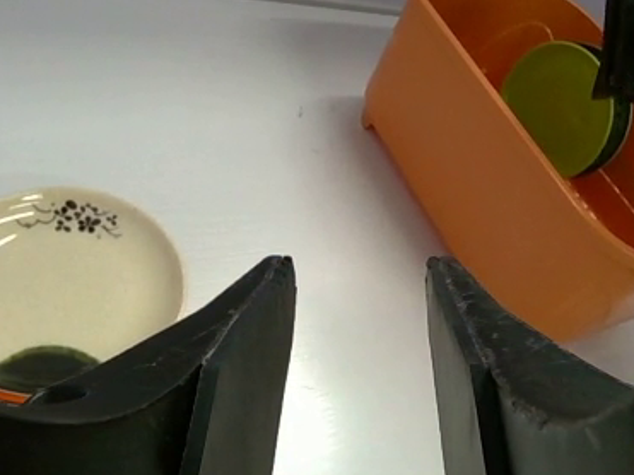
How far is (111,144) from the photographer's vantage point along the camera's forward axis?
1.812 ft

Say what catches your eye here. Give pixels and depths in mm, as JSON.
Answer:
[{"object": "stacked plates", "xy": [46, 281], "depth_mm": 449}]

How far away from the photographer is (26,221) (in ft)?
1.515

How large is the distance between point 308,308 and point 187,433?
0.449 metres

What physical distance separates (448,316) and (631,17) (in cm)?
50.7

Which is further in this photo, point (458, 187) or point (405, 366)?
point (458, 187)

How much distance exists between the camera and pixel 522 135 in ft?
1.644

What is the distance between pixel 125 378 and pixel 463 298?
55 millimetres

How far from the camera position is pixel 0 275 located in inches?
17.34

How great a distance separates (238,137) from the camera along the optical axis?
61.5 centimetres

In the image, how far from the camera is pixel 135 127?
573 millimetres

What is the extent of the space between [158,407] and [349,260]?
0.504 meters

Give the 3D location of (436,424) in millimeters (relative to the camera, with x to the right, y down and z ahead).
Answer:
(90, 139, 501)

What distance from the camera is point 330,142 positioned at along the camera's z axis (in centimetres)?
66.2

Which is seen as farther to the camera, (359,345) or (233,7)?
(233,7)

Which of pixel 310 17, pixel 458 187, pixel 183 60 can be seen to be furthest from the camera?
pixel 310 17

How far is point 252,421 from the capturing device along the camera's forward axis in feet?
0.353

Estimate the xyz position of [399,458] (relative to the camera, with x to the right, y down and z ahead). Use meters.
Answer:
(0.058, 0.153, 0.471)
